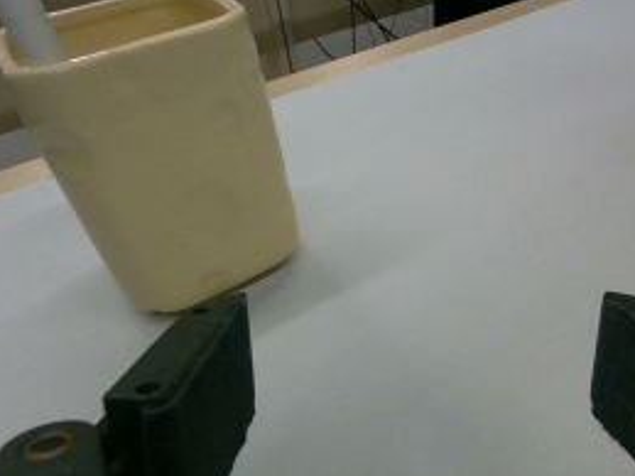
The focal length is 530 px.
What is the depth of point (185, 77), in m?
0.179
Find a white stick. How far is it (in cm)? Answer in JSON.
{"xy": [25, 28], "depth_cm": 15.6}
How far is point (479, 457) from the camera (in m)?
0.172
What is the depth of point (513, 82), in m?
0.394
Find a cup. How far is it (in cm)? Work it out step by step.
Location: (155, 155)
Edge pixels: (48, 162), (269, 107)
Apparent size = sqrt((269 - 48)^2 + (162 - 107)^2) = 228 px
True size ≈ 8.0 cm
Depth = focal length * true size / apparent size = 530 * 8.0 / 228 = 18.6 cm
